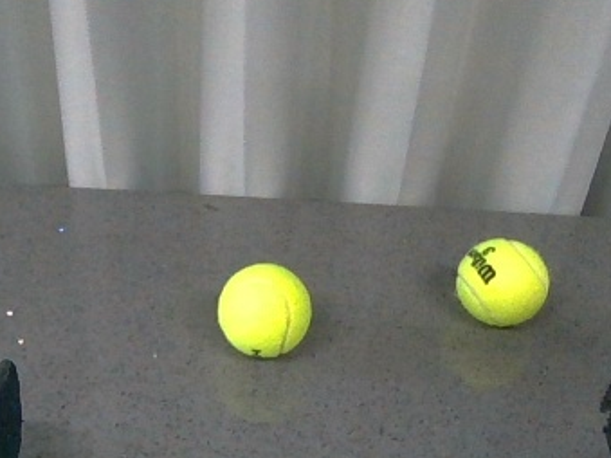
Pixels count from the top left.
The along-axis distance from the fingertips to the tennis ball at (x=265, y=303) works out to 332 mm.
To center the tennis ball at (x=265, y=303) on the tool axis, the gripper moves 8 mm right and 215 mm down.
